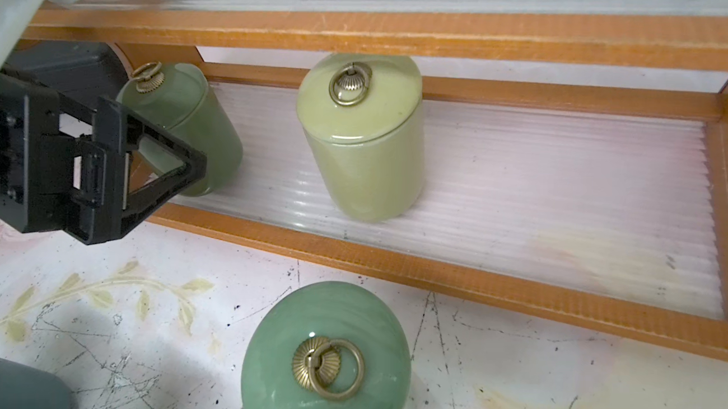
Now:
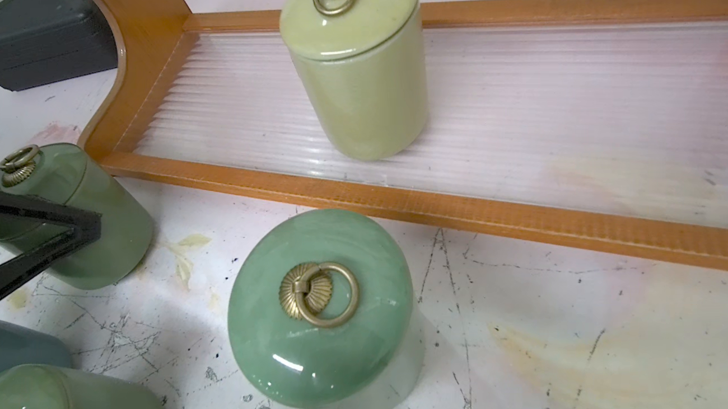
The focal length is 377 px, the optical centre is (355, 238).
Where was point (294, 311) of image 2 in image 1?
[306, 383]
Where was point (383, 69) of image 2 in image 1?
[388, 152]
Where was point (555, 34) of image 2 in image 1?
[539, 115]
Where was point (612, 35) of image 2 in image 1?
[589, 122]
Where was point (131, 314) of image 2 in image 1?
[133, 355]
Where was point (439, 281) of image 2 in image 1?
[430, 340]
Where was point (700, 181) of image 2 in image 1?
[662, 264]
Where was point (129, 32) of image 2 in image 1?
hidden
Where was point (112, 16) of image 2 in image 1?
[131, 67]
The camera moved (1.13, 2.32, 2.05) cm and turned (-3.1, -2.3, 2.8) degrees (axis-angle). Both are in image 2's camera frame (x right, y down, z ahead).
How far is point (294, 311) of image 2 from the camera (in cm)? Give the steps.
Same point in image 1: (306, 383)
Lens distortion: small, but non-square pixels can throw off triangulation
Depth ≈ 14.3 cm
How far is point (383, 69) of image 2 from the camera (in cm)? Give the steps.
Same point in image 1: (388, 152)
Lens distortion: small, but non-square pixels can throw off triangulation
Depth ≈ 20.2 cm
